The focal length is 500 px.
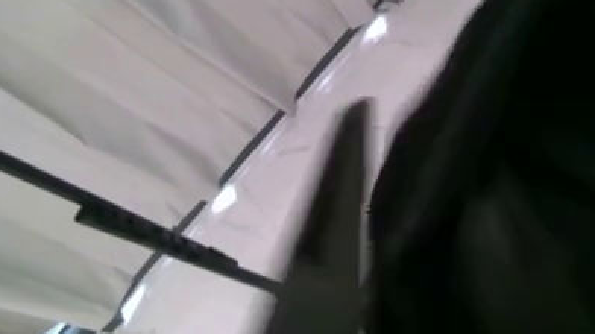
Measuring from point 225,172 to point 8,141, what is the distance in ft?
2.063

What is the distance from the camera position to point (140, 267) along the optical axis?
177.1 centimetres

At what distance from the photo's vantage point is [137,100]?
147.9 centimetres

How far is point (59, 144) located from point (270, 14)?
0.714 metres

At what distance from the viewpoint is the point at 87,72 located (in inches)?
54.19

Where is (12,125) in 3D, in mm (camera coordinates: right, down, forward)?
(-726, -111, 1347)

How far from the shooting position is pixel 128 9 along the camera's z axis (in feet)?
4.411

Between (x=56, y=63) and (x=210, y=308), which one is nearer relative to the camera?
(x=56, y=63)

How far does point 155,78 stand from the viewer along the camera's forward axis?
147.2 centimetres

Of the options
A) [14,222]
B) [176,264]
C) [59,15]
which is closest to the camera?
[59,15]

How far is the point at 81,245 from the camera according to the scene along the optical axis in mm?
1635

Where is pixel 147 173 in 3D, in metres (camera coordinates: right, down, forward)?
(-0.450, 0.018, 1.573)

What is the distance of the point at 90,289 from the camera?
1.672m

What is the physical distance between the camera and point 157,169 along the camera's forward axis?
1586mm

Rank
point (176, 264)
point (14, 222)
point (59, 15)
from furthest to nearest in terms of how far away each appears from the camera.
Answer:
point (176, 264) > point (14, 222) > point (59, 15)

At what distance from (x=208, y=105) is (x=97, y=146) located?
33.8cm

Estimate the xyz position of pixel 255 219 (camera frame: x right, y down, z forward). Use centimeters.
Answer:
(-12.5, 16.1, 158.0)

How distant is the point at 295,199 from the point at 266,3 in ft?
2.022

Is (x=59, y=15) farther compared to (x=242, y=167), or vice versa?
(x=242, y=167)

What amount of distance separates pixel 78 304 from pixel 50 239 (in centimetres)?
22.5

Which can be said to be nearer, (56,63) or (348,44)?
(56,63)

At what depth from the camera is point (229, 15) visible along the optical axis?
1498 mm

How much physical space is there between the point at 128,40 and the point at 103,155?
341 millimetres
